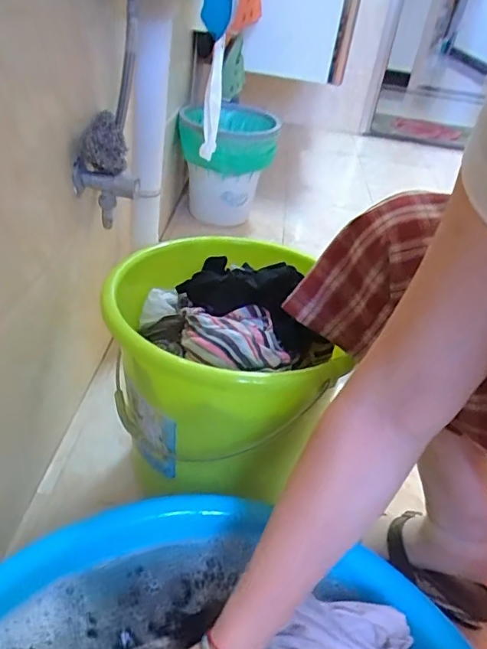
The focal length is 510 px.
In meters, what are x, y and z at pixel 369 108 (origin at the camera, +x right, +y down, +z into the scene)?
(0.573, -0.984, 2.325)

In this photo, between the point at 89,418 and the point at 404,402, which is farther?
the point at 89,418

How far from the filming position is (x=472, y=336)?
0.315 metres

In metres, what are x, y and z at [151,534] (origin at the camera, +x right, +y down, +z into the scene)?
(-0.090, 0.206, 0.500)

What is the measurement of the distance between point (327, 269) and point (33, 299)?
0.349 metres

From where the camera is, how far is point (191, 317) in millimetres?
574

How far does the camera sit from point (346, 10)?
150.7cm

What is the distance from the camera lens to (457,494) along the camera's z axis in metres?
0.554

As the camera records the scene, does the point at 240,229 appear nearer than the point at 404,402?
No

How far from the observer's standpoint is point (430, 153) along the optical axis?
7.752 ft

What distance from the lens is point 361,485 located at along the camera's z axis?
37.3 centimetres

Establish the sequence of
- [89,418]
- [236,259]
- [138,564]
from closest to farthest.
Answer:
[138,564], [236,259], [89,418]

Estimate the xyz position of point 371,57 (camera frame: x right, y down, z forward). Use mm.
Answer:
(549, -1142, 2186)

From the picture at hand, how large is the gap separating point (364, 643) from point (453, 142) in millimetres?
2492

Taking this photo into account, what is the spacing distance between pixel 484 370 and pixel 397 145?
7.273 ft

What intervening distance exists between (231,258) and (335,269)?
0.877 feet

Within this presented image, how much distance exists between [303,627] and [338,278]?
0.307 m

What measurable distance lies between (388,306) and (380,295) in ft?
0.038

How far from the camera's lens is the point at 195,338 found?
55.1cm

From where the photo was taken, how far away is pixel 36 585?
0.454 metres

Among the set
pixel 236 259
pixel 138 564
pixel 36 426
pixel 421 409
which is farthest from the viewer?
pixel 236 259

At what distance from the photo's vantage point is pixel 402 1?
2154mm

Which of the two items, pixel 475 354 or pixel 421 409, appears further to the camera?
pixel 421 409
